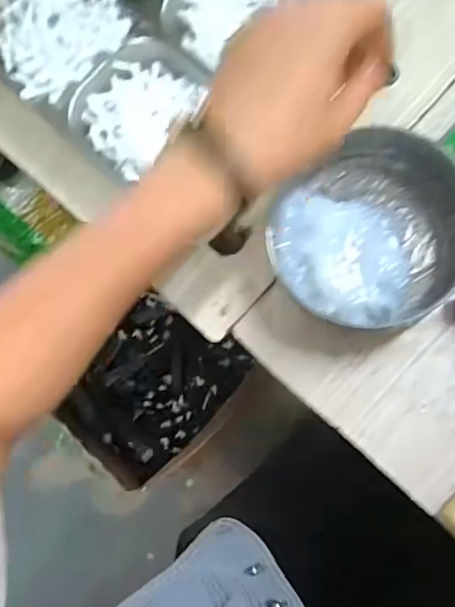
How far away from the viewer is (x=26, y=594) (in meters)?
1.036

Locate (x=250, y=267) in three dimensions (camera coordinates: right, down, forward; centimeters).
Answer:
(1.8, -2.4, 40.6)

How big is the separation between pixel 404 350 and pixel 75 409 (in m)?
0.537

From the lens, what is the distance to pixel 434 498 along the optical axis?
343 millimetres

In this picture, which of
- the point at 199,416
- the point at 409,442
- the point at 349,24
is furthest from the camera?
the point at 199,416

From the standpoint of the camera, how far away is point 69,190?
458 mm

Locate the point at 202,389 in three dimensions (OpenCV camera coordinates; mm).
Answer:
(-37, 138, 790)

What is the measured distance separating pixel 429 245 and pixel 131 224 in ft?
0.753

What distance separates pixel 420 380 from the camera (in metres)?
0.367

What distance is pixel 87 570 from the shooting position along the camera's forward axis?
1.089 metres

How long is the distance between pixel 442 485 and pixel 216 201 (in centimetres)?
24.8

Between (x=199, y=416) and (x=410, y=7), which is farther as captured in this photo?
(x=199, y=416)

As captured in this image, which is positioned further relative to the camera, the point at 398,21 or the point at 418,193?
the point at 398,21

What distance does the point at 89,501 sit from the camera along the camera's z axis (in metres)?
1.123

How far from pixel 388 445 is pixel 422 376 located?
5.6 centimetres

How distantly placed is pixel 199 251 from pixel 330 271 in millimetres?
105

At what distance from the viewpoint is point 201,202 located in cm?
27.4

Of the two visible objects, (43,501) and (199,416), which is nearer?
(199,416)

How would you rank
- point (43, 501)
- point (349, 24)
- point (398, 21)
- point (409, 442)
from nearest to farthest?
point (349, 24) < point (409, 442) < point (398, 21) < point (43, 501)

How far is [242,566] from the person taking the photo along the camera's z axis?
45.6cm

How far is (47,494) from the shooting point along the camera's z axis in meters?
1.095

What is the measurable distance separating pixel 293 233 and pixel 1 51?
0.279 m

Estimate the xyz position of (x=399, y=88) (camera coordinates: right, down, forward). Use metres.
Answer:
(0.136, -0.164, 0.431)
